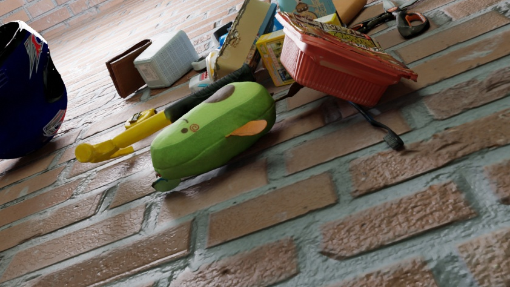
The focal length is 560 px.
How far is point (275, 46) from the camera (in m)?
0.875
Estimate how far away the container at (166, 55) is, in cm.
124.9
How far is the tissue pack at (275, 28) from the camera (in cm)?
116.3
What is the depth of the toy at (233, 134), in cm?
77.5
